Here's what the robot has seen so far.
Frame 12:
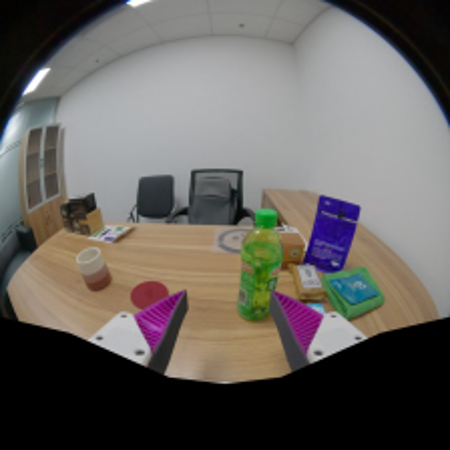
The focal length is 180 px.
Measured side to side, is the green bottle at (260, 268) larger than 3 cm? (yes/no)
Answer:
yes
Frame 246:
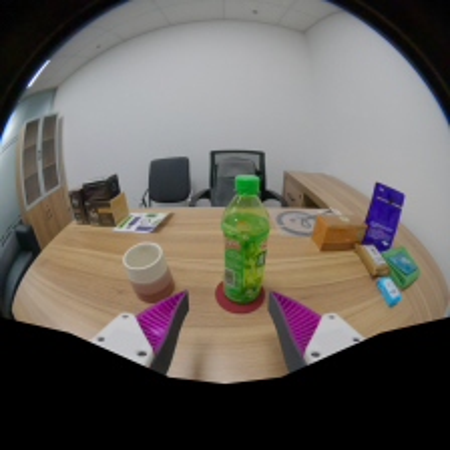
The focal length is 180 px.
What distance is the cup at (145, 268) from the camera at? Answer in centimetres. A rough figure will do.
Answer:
24 cm
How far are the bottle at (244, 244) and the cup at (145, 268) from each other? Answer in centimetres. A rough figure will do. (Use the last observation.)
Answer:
15 cm
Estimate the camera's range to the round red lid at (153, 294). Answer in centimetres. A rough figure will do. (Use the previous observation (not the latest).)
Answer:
34 cm
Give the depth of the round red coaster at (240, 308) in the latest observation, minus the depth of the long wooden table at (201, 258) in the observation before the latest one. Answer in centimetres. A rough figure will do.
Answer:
-22 cm
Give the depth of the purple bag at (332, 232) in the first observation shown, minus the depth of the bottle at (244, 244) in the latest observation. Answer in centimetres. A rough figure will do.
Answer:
17 cm
